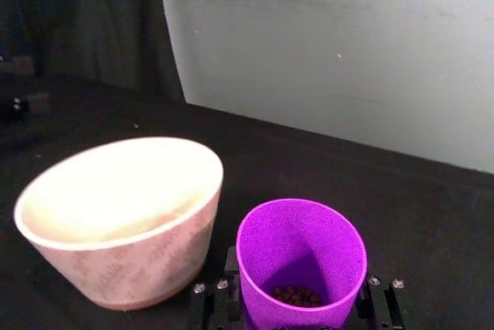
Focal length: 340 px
Input: Would the bowl located at (120, 215) make it through a 180 mm-wide passage?
A) Yes
B) No
Output: A)
Input: Between the purple cup and the bowl located at (120, 215), which is at greater depth?
A) the purple cup
B) the bowl
Output: B)
Input: What's the 3D distance the purple cup located at (294, 242) to the bowl located at (120, 215)?
A) 188 mm
B) 116 mm
Output: A)
